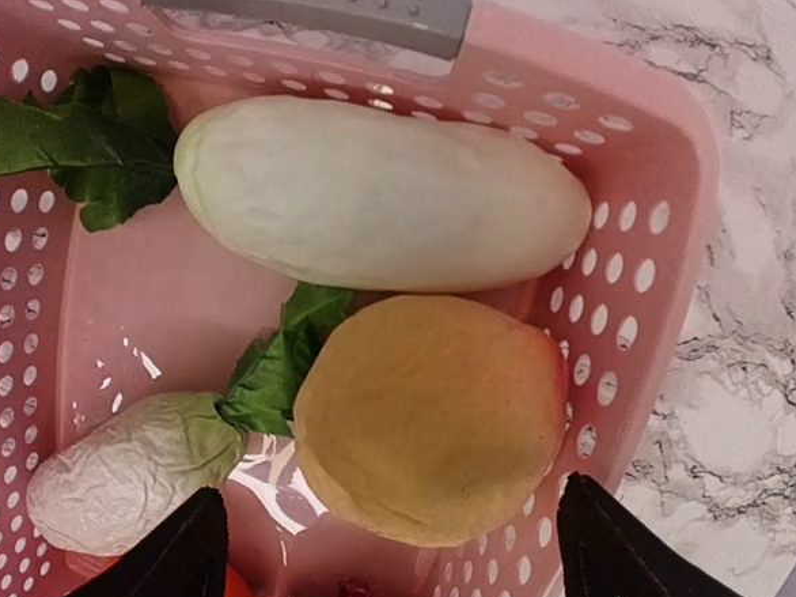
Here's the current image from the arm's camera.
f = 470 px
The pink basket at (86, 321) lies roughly 15.9 centimetres from the fingertips.
